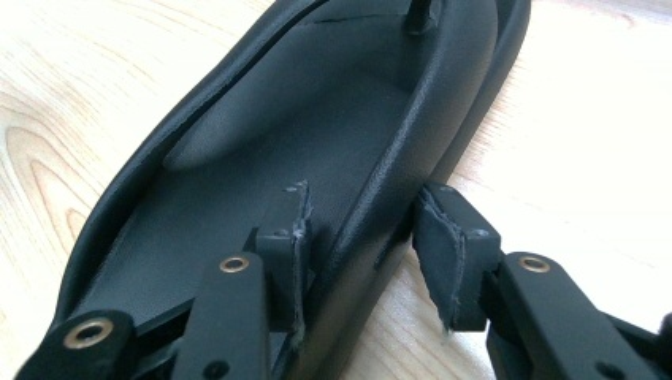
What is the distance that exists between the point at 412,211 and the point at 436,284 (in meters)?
0.021

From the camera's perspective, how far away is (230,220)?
0.147m

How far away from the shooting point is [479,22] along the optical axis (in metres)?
0.098

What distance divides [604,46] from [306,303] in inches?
6.38

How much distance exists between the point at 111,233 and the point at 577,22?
230 millimetres

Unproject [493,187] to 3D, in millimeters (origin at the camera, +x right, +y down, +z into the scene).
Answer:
(60, -1, 130)

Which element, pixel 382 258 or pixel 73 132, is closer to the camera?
pixel 382 258

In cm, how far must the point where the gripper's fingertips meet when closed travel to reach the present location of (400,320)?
4.1

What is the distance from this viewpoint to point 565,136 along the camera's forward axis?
0.132 metres

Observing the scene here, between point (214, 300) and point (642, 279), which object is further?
point (642, 279)

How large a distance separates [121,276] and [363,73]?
5.55 inches

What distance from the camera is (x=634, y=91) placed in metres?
0.134

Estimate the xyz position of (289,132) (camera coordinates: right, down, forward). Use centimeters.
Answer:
(-2.1, -2.7, 16.2)

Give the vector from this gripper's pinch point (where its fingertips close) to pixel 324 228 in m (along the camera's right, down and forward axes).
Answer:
(-0.012, 0.006, 0.002)

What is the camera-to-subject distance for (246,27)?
0.650 feet

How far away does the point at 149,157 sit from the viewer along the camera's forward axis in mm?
161

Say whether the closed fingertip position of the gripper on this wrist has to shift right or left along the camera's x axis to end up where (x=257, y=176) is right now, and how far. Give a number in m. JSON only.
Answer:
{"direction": "left", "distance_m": 0.044}

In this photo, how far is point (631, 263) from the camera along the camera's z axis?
4.35 inches

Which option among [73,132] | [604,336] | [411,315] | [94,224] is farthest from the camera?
[73,132]

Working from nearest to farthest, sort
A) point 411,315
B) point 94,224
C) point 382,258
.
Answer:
point 382,258 < point 411,315 < point 94,224

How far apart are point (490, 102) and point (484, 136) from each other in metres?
0.014

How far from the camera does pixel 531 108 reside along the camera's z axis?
0.459 ft

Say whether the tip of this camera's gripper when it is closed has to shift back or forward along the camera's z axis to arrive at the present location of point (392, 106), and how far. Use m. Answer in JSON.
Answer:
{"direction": "forward", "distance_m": 0.036}

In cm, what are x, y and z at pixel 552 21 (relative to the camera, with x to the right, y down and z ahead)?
(9.9, -7.7, 15.5)

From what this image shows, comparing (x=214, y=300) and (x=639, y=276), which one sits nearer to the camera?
(x=214, y=300)

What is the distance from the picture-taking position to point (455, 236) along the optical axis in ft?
0.238

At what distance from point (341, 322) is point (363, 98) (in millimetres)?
104
